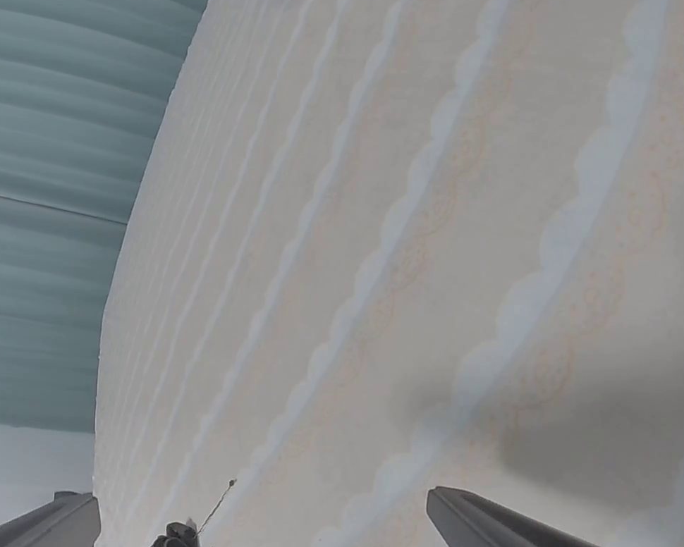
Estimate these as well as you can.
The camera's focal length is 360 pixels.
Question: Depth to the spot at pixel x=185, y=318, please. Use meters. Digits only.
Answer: 0.397

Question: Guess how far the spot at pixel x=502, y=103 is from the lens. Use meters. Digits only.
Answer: 0.149

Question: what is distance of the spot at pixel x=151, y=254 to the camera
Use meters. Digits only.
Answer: 0.663

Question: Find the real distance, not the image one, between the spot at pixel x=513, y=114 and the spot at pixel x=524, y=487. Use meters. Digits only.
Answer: 0.138

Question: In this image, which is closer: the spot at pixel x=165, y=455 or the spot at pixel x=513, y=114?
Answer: spot at pixel x=513, y=114

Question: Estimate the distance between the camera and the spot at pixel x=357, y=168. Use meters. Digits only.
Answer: 0.216

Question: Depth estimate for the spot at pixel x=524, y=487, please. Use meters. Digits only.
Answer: 0.105

